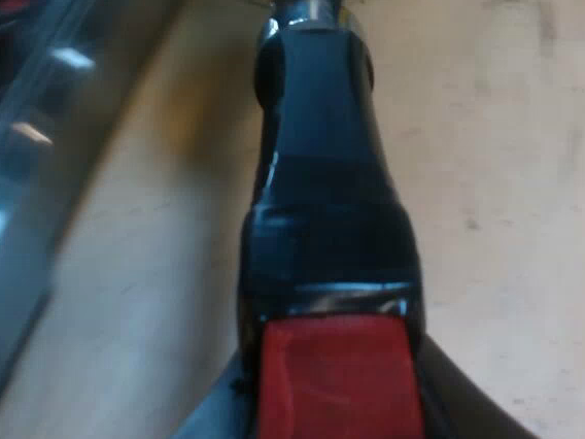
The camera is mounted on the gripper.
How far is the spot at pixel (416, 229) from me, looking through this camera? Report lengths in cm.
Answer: Roughly 26.9 centimeters from the viewpoint.
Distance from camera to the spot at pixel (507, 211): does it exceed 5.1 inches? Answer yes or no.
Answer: Yes.
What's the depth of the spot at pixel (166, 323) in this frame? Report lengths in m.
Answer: Its depth is about 0.243 meters.
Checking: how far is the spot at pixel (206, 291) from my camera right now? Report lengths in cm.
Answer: The spot at pixel (206, 291) sits about 25.0 centimeters away.
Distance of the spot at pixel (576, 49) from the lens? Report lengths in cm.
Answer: Somewhere near 31.5 centimeters.
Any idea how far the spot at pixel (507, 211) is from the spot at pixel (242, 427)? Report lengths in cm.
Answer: That's roughly 21.6 centimeters.
